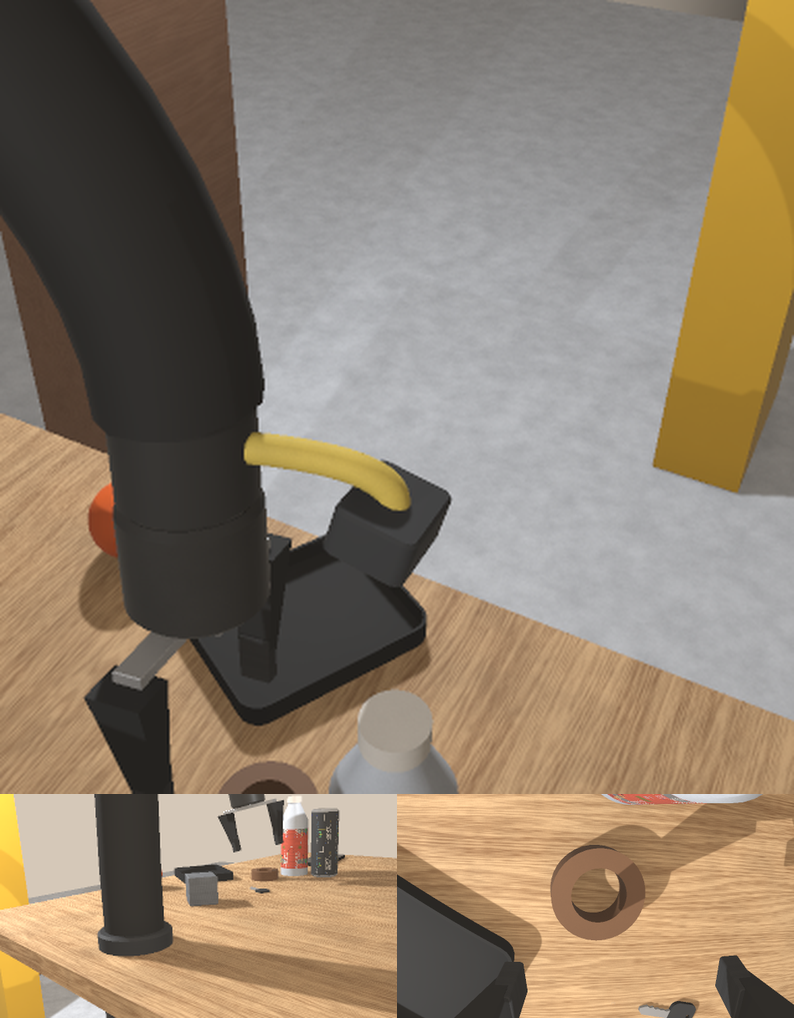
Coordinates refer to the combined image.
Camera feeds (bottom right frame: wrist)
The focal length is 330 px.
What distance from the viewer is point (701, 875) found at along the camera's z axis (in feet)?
0.70

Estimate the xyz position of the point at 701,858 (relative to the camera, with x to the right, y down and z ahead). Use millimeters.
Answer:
(71, -31, 211)

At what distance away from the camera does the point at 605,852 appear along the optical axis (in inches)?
7.13

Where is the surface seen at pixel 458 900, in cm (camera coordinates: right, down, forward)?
(-8.5, -0.3, 19.4)

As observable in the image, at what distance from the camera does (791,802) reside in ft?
0.69

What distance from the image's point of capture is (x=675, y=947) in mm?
227

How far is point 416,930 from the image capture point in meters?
0.19

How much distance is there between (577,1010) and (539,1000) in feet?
0.09

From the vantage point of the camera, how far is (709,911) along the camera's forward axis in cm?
22.4

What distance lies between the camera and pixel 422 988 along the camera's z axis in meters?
0.20

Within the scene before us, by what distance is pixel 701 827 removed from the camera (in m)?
0.20

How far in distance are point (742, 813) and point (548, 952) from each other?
16.3 cm
